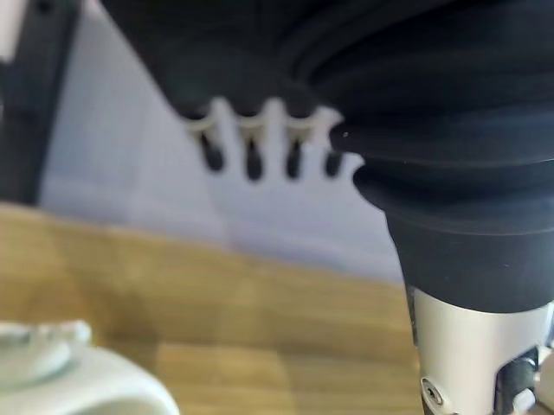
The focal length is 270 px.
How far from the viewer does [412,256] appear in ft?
0.32

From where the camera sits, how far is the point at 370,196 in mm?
83

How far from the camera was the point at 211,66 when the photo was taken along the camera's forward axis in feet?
0.27

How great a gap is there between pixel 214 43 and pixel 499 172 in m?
0.08

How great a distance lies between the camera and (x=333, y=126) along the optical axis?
79 mm

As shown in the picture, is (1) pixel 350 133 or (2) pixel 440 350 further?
(2) pixel 440 350

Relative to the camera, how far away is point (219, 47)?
0.07 m

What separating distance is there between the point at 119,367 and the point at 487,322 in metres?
0.17

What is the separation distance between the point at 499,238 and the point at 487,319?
3.4 cm

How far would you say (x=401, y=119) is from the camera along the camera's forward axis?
6.2 cm

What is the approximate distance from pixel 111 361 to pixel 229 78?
15.8cm

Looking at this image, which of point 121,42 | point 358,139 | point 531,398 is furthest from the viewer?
point 121,42

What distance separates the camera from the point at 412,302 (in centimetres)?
11.3

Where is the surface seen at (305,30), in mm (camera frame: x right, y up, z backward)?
(5, 43, -61)

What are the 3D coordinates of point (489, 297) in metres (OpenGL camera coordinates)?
(0.067, -0.024, -0.089)

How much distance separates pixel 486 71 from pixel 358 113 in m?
0.03

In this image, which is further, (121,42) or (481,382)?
(121,42)

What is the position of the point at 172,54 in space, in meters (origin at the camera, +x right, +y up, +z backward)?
(-0.032, 0.050, -0.080)

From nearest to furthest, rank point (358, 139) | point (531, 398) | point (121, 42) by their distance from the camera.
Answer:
point (358, 139)
point (531, 398)
point (121, 42)

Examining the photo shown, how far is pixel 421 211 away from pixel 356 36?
4.4 cm

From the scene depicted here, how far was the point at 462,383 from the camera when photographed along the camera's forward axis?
107 mm

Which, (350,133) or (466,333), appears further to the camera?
(466,333)

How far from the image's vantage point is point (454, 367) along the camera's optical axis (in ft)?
0.35
